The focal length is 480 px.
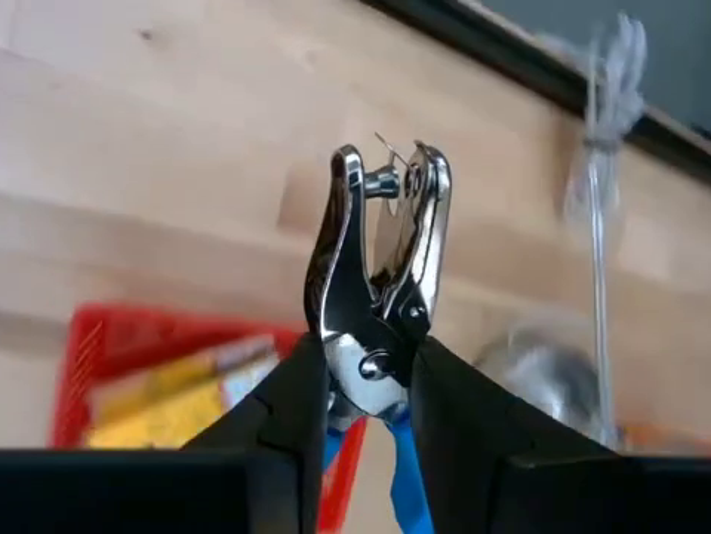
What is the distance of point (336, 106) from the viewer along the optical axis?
0.292 m

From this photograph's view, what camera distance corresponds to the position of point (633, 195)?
435mm

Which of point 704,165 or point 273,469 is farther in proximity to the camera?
point 704,165

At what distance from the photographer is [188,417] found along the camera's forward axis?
0.750ft

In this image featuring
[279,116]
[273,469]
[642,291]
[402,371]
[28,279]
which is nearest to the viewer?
[273,469]

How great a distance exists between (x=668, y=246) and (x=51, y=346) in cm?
51.2

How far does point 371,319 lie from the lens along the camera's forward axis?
9.7 centimetres

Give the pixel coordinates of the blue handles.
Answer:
[400,454]

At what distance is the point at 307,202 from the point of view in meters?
0.291

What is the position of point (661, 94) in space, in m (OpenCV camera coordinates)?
(0.274, -0.155, 0.452)

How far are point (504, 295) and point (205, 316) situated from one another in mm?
229

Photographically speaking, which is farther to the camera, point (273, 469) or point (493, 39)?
point (493, 39)

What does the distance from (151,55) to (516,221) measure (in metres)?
0.274

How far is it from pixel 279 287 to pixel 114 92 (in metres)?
0.137

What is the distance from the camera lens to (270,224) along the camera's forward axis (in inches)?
11.10

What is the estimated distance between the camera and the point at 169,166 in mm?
251

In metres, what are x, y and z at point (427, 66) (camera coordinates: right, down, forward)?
(0.046, -0.131, 0.318)

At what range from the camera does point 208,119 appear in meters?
0.257
